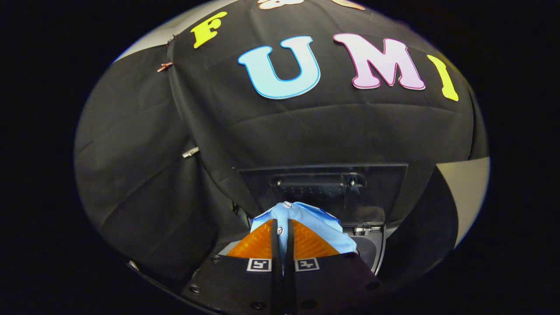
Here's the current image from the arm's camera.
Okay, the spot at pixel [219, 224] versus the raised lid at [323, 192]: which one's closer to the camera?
raised lid at [323, 192]
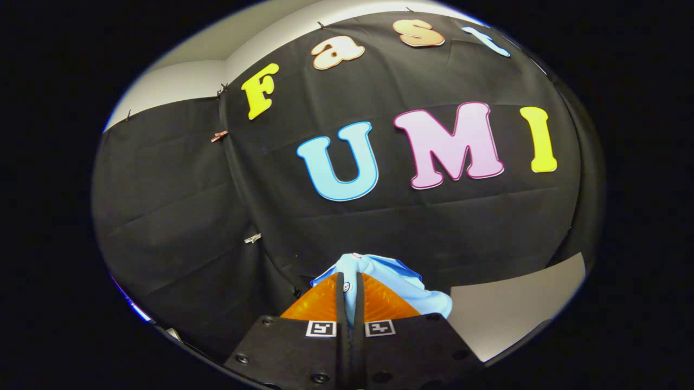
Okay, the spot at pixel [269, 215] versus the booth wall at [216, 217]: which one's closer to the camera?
booth wall at [216, 217]
